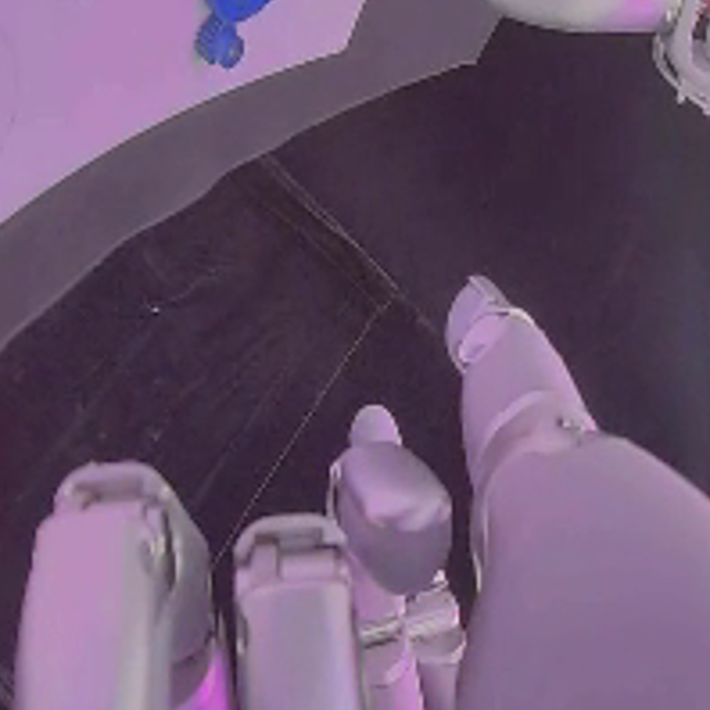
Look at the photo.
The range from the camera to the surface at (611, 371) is 42.2in.
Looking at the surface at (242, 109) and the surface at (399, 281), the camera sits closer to the surface at (242, 109).
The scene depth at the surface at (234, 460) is 33.4in.
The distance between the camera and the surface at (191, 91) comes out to 11.2in.
